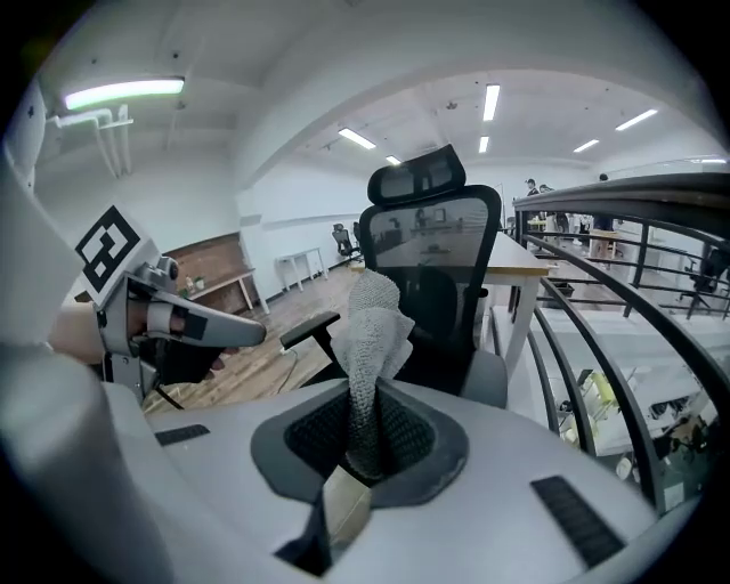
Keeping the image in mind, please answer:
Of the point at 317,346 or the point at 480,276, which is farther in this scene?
the point at 317,346

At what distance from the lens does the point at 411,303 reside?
0.59 metres

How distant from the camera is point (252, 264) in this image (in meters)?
2.73

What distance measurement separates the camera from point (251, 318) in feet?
7.85

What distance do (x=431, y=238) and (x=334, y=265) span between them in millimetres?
4290

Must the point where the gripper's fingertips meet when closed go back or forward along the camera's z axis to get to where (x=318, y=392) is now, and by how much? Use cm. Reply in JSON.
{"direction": "back", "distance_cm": 2.5}

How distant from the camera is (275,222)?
10.039 feet

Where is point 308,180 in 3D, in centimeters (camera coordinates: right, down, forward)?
(-134.6, -262.5, 351.8)

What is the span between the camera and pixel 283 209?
10.255 feet

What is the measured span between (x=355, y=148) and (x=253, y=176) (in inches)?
117.08

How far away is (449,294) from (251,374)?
5.357 feet

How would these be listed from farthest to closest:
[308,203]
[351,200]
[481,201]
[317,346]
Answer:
1. [351,200]
2. [308,203]
3. [317,346]
4. [481,201]

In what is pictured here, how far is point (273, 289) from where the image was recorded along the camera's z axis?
122.63 inches

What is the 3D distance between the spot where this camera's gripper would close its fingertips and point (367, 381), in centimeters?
1.9

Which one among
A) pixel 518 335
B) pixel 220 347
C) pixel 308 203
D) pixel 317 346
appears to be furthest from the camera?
pixel 308 203

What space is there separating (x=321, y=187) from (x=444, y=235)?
14.357 feet

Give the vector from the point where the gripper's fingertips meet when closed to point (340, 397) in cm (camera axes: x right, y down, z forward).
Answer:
(-0.7, 0.3, -2.3)

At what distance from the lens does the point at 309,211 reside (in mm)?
3669

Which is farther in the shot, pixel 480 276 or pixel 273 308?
pixel 273 308

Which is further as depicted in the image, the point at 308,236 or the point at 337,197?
the point at 337,197

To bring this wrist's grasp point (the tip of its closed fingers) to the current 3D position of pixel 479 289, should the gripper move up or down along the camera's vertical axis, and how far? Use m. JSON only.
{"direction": "up", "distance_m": 0.063}

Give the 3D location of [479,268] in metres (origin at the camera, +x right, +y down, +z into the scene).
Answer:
(0.314, -0.066, 0.423)

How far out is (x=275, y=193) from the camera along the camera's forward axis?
9.584 ft

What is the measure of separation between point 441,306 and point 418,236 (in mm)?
238

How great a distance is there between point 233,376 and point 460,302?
1824 millimetres

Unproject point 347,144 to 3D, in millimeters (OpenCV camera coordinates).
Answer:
(-446, -3551, 3361)

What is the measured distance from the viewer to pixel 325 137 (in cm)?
287.9
